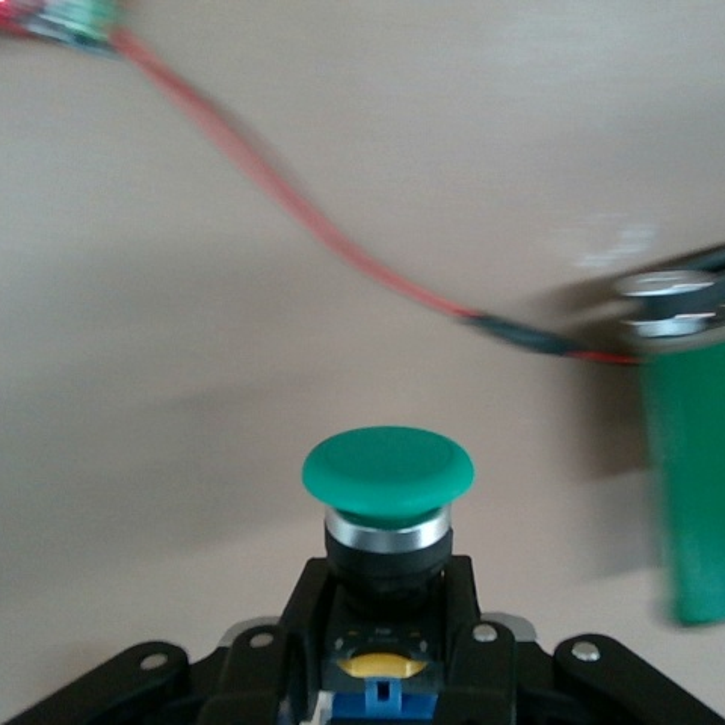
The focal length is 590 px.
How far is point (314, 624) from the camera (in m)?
0.132
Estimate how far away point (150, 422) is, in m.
0.290
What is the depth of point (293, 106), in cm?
25.0
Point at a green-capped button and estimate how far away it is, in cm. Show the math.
Location: (382, 475)
Opposite edges: (302, 475), (473, 475)
Apparent size = 473 - 302 = 171 px
True size ~ 3.8 cm
Distance = focal length * true size / apparent size = 590 * 3.8 / 171 = 13.1 cm
